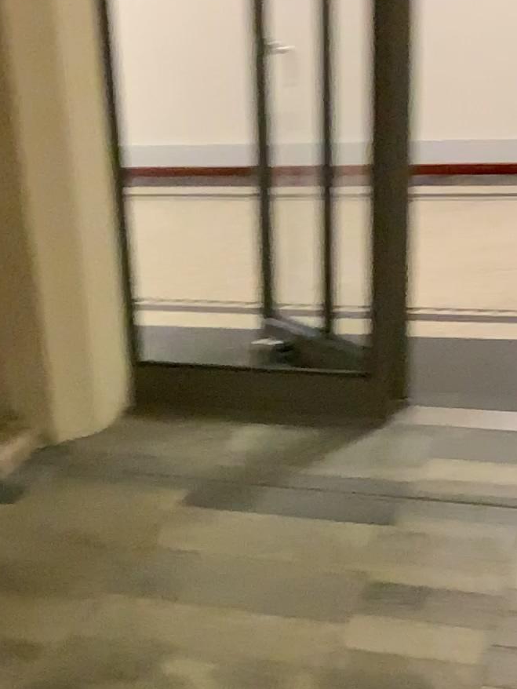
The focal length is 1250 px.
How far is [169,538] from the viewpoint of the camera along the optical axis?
125 inches

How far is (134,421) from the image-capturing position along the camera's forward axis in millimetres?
3947

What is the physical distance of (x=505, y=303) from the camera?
16.4 ft

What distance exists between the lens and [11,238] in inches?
144

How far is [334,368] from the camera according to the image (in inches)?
160

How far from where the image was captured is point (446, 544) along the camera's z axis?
3070 millimetres

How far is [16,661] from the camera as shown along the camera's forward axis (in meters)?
2.61

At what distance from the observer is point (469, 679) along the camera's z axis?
98.4 inches

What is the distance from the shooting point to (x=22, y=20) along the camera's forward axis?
3508mm
